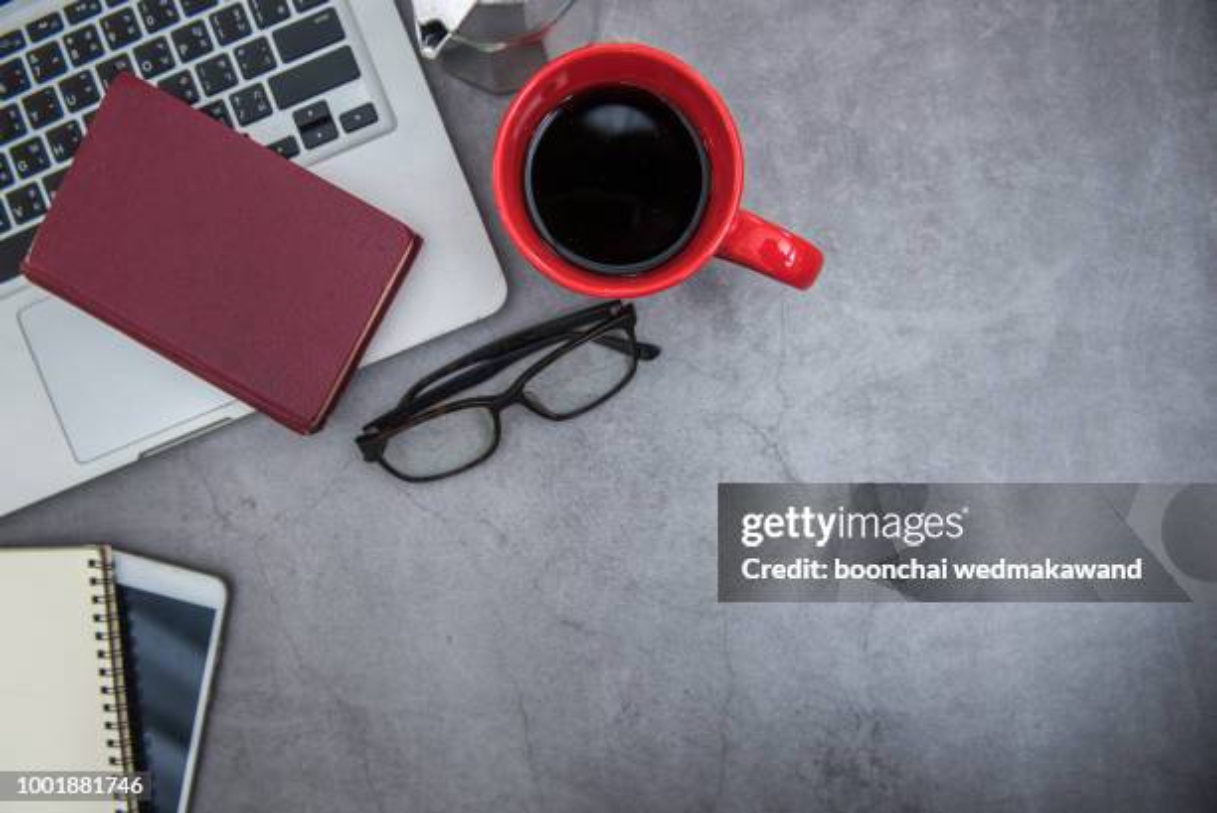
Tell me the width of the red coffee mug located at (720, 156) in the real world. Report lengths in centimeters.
~9.6 centimeters

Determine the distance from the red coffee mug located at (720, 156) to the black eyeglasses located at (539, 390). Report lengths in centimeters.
~15.0 centimeters

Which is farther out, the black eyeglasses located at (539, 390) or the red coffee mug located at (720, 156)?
The black eyeglasses

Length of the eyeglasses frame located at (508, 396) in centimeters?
~13.6 centimeters

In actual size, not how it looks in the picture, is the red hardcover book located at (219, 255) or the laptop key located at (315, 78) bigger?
The red hardcover book

